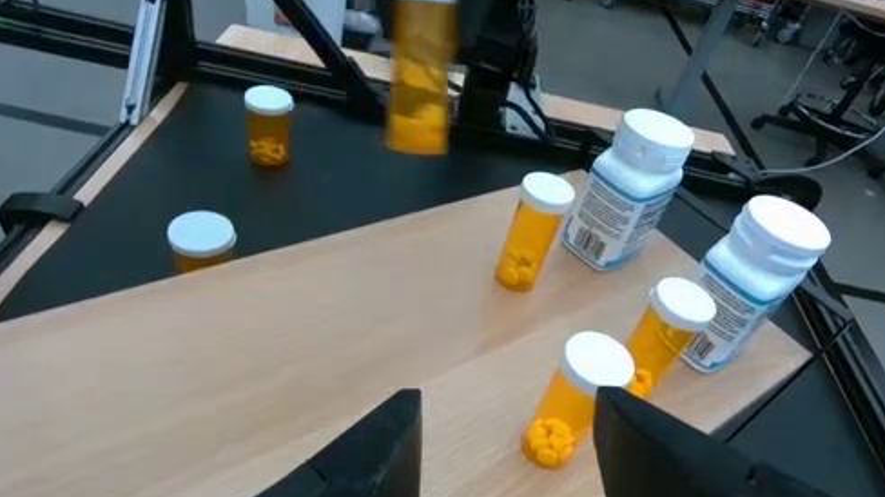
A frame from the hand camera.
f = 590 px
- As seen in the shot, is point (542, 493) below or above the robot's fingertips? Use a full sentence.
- In the shot, point (542, 493) is below the robot's fingertips.
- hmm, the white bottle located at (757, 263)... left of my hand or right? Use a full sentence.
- The side of the gripper that the white bottle located at (757, 263) is on is the right.
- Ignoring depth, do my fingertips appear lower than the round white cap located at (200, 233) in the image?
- Yes.
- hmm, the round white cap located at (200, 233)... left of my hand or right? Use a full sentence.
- The side of the gripper that the round white cap located at (200, 233) is on is the left.
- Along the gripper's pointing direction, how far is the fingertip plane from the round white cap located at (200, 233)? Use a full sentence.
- The forward distance from the fingertips along the approach axis to the round white cap located at (200, 233) is 31.5 centimetres.
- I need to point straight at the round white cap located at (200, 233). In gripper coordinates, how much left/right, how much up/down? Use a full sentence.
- To line the gripper up with the round white cap located at (200, 233) in its own frame, it should move 19.1 centimetres left and 4.1 centimetres down.
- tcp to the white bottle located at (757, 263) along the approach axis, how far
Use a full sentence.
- For the fingertips to be even with the white bottle located at (757, 263), the arm must advance 15.9 centimetres.
